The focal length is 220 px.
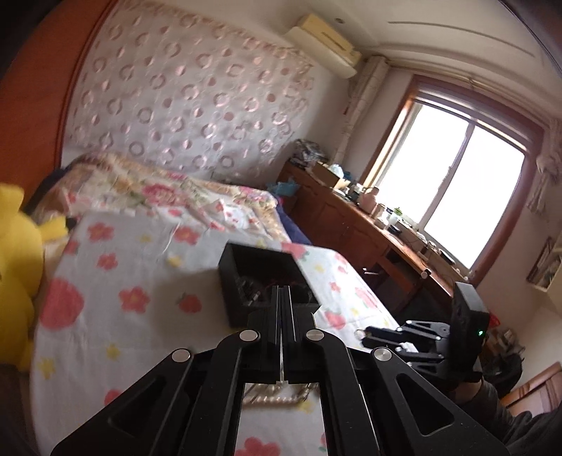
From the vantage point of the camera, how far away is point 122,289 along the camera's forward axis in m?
0.23

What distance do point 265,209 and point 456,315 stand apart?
126.6 centimetres

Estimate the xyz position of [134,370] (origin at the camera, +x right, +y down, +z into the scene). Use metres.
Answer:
(-0.153, 0.138, 0.155)

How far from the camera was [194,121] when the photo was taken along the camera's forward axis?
165.0cm

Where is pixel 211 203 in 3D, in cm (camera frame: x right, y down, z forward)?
(-36.2, -18.3, 108.4)

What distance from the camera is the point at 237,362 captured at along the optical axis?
6.3 centimetres

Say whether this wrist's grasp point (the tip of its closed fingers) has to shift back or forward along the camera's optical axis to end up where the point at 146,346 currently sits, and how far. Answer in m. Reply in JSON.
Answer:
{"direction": "forward", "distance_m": 0.056}

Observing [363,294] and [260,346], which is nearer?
[260,346]

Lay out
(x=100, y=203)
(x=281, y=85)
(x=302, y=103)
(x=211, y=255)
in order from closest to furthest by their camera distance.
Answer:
1. (x=211, y=255)
2. (x=100, y=203)
3. (x=281, y=85)
4. (x=302, y=103)

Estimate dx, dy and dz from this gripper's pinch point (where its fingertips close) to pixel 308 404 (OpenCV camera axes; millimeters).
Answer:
(36, 176, 82)

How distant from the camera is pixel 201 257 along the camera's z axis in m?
0.36

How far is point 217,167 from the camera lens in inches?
80.81

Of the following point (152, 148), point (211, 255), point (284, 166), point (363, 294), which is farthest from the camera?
point (284, 166)

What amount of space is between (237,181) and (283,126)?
0.78 meters

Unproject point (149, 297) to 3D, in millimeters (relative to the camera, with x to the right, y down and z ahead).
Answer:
(-175, 78, 243)

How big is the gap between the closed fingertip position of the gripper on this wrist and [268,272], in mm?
262

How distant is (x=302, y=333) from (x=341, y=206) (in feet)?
5.79

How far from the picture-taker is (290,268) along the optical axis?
38.8 centimetres

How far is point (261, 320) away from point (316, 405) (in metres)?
0.22

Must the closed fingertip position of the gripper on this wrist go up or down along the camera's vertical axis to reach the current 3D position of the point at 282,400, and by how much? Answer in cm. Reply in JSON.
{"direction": "down", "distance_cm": 16.0}

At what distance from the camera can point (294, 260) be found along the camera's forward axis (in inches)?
15.25

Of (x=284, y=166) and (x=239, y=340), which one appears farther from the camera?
(x=284, y=166)

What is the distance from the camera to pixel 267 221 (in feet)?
4.19

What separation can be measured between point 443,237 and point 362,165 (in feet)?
3.62

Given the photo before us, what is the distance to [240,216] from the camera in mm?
1192

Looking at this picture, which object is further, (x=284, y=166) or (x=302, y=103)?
(x=284, y=166)

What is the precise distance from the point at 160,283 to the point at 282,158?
2.27 m
